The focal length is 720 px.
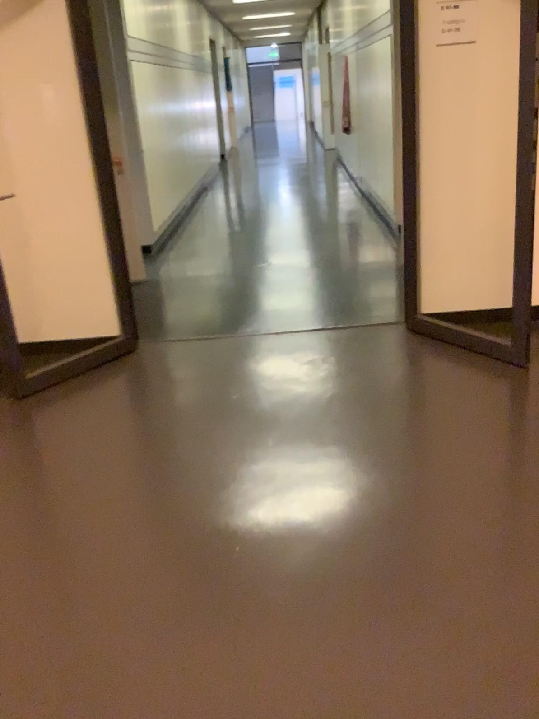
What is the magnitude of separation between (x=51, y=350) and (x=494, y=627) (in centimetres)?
313

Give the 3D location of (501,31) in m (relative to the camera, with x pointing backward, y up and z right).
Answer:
(-3.78, 1.74, 1.23)

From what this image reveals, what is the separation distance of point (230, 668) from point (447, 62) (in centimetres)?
322

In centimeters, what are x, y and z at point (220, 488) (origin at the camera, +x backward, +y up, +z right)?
(-283, -50, -19)

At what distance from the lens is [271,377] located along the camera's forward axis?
3836 mm

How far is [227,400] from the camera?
360cm

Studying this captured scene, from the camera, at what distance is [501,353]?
12.6 feet

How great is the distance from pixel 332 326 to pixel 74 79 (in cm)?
206

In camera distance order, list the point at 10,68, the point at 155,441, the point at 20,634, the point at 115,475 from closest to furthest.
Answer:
the point at 20,634, the point at 115,475, the point at 155,441, the point at 10,68

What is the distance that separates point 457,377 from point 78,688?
2.36 m

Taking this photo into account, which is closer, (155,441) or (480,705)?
(480,705)

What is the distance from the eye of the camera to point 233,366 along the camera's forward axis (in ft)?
13.2

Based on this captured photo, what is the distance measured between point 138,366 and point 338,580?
2.17 m

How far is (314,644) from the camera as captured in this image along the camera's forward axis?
6.63 ft

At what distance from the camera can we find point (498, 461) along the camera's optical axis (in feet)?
9.33

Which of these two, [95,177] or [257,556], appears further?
[95,177]

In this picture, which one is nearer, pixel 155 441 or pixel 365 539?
pixel 365 539

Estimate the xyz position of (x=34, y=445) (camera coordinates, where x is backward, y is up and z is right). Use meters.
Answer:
(-3.29, -0.39, -1.06)

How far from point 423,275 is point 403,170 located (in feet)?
2.11

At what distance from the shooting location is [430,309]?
4390 mm

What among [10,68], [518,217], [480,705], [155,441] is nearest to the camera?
[480,705]

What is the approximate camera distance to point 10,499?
2.86 m

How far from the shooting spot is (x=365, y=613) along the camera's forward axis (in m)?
2.11
